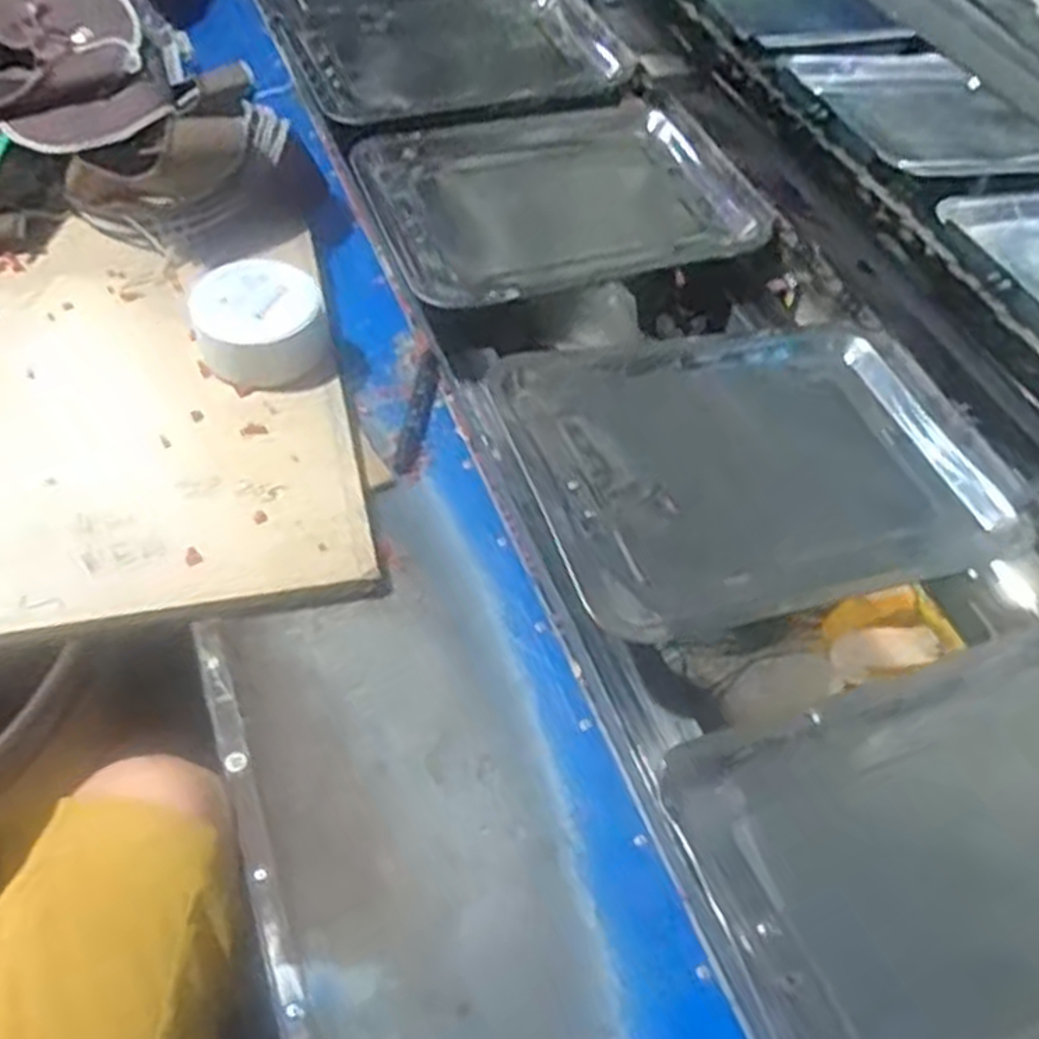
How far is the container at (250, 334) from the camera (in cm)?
76.5
